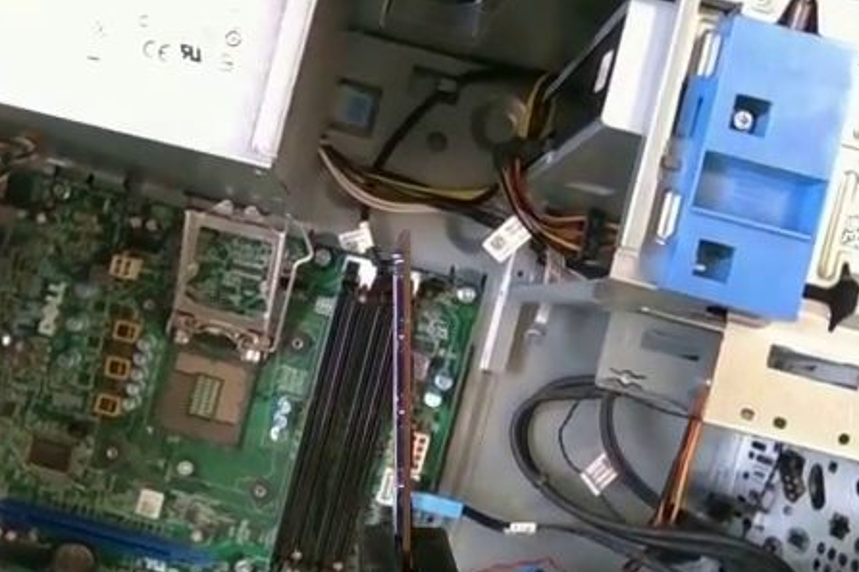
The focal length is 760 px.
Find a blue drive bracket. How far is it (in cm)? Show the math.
Position in the image: (765, 103)
Edges: (715, 304), (785, 29)
Size in pixels = sqrt((785 - 715)^2 + (304 - 29)^2) = 284 px
Actual size ≈ 8.1 cm
Depth = focal length * actual size / size in pixels = 760 * 8.1 / 284 = 21.7 cm
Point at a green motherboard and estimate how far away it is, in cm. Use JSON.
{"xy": [124, 430], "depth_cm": 37.4}
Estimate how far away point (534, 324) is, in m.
0.365
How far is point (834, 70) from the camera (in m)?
0.217
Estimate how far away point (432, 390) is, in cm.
36.9
